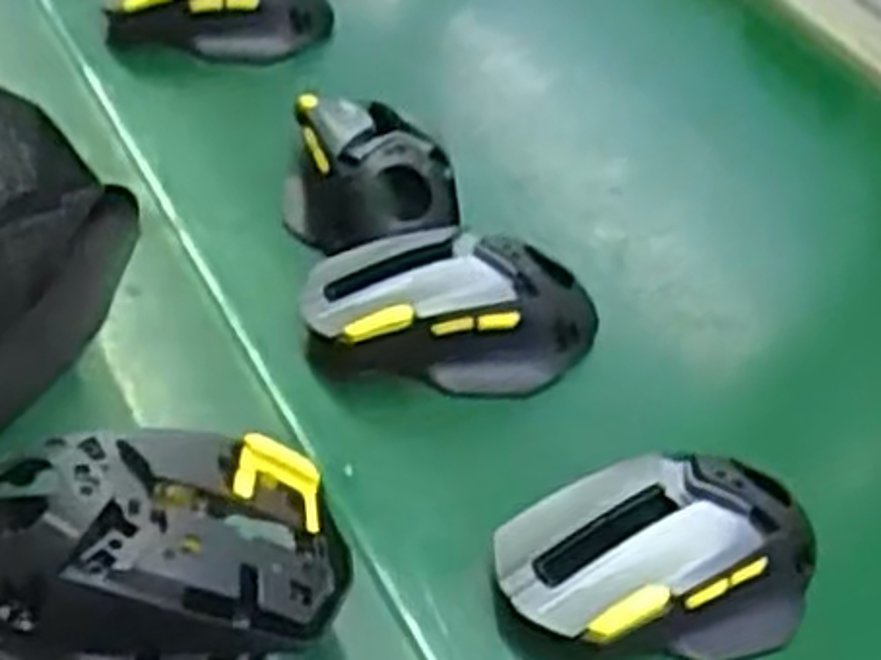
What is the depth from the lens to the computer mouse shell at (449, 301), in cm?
53.4
